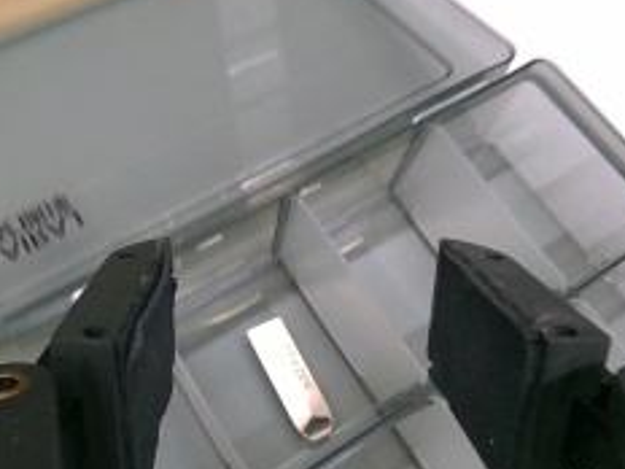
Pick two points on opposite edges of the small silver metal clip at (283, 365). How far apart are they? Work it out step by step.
Real size ≈ 3.9 cm
Opposite edges: (261, 323), (322, 437)
Apparent size = sqrt((322 - 261)^2 + (437 - 323)^2) = 129 px
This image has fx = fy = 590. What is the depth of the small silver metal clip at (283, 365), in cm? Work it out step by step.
Depth = focal length * real size / apparent size = 590 * 3.9 / 129 = 17.8 cm
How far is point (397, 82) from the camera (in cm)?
22.6
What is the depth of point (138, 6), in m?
0.23
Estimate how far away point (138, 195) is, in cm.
20.0
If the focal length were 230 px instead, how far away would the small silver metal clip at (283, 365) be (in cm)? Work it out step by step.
Depth = focal length * real size / apparent size = 230 * 3.9 / 129 = 7.0 cm
